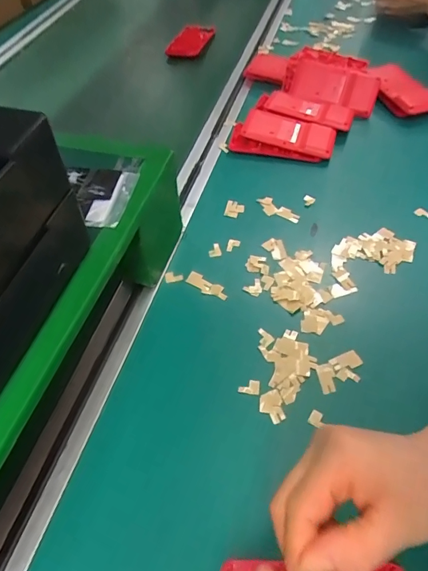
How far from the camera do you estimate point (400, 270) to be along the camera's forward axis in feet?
1.469

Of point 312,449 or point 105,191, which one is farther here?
point 105,191

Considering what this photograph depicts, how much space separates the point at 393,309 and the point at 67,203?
1.042 feet

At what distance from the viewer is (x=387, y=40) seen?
0.757 meters

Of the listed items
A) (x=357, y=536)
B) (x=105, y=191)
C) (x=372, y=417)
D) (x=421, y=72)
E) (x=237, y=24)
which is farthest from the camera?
(x=237, y=24)

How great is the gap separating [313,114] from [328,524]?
0.525 m

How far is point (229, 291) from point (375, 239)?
17.5 centimetres

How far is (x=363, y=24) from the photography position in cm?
79.8

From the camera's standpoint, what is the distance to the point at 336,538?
203 millimetres

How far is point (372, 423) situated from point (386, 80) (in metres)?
0.487

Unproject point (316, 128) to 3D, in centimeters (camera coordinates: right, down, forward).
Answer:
(13.9, -21.2, 57.6)

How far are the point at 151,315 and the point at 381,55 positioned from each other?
0.681 m

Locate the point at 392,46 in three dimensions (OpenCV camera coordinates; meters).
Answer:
(0.320, -0.428, 0.763)

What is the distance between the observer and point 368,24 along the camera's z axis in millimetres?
795

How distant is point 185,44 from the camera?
770 millimetres

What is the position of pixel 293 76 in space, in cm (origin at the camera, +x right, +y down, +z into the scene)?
(12.0, -31.3, 63.9)

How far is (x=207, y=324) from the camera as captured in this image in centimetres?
45.9

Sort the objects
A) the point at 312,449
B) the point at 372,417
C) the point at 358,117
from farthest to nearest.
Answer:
the point at 358,117 > the point at 372,417 > the point at 312,449

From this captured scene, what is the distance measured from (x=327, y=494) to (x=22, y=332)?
0.790ft

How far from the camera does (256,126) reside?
22.15 inches

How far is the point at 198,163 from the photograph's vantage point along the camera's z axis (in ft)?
1.798

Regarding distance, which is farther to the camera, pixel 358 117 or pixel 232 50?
pixel 232 50

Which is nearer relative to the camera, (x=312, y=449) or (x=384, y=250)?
(x=312, y=449)
